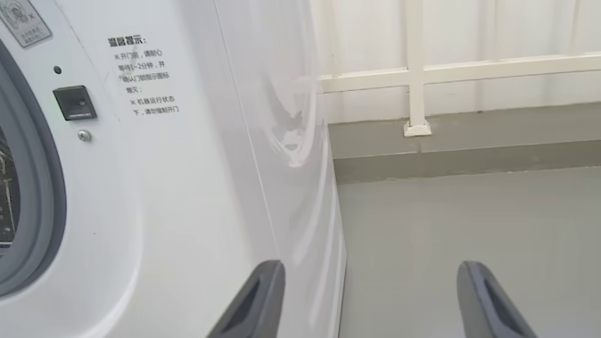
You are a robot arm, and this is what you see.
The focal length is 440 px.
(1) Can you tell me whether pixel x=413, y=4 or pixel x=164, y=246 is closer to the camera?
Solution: The nearer one is pixel x=164, y=246.
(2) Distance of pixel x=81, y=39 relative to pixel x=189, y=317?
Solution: That's roughly 8.4 inches.
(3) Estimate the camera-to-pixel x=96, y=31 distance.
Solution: About 10.2 inches from the camera.
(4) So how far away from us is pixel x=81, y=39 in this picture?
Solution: Estimated at 10.3 inches.
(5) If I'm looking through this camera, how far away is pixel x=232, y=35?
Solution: It's roughly 12.3 inches from the lens.
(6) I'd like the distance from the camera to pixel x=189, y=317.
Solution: Around 13.9 inches.
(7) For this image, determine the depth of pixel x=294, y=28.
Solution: About 20.0 inches.
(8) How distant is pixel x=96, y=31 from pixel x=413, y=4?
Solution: My estimate is 32.1 inches.
